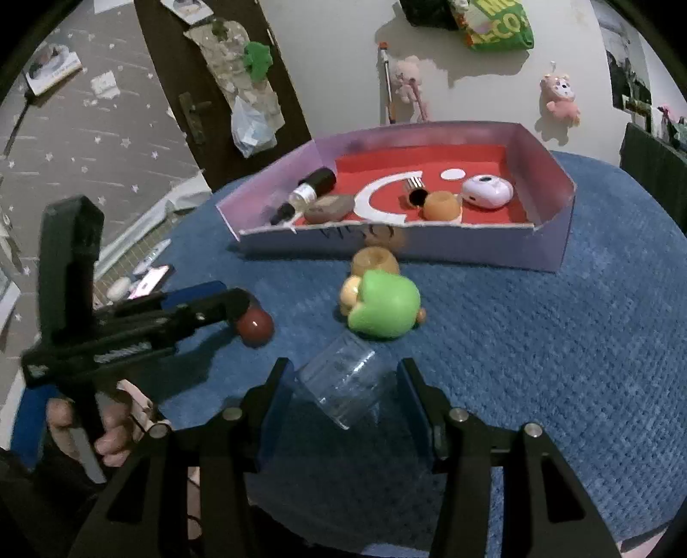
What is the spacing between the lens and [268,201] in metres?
0.310

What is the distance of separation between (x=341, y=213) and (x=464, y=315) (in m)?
0.171

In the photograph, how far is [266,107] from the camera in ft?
3.385

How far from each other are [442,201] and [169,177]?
943 mm

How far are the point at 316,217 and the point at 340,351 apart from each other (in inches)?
7.54

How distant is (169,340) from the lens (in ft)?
0.370

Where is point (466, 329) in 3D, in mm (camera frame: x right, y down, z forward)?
(73, 19, 144)

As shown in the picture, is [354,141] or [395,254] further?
[354,141]

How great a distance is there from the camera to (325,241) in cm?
21.4

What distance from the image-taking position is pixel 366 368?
0.383 feet

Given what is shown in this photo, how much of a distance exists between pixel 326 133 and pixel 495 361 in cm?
163.6

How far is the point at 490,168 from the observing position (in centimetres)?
27.1

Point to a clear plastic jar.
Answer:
(343, 382)

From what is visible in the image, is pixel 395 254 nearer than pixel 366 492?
No

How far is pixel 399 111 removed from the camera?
1.076 meters

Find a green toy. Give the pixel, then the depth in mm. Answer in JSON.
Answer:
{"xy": [382, 307], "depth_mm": 140}

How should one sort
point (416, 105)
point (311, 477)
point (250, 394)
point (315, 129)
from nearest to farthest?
point (250, 394), point (311, 477), point (416, 105), point (315, 129)

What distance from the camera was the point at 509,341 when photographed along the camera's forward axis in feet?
0.421

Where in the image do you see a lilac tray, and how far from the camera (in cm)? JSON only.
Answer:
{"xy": [429, 249], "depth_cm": 18.1}

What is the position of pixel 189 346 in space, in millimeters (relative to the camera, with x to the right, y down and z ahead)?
(-139, 44, 206)
